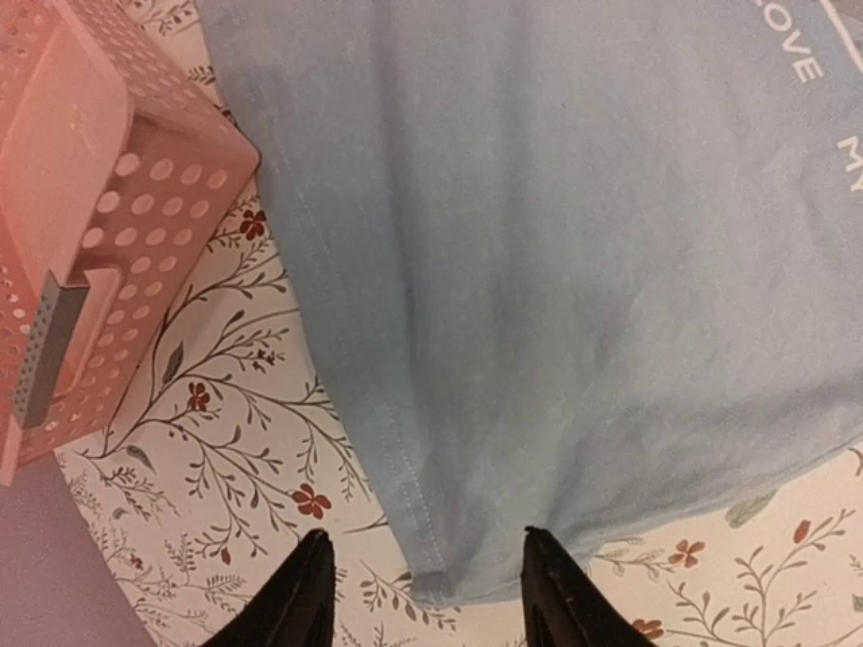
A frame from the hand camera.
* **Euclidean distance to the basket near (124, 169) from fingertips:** 0.14 meters
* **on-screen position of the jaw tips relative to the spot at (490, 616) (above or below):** above
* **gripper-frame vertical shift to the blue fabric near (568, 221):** 0.05 meters up
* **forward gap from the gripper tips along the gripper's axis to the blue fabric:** 0.09 meters
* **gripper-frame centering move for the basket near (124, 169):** 0.09 meters left; 0.08 meters up
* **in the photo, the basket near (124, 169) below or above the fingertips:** above
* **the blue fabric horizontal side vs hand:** right
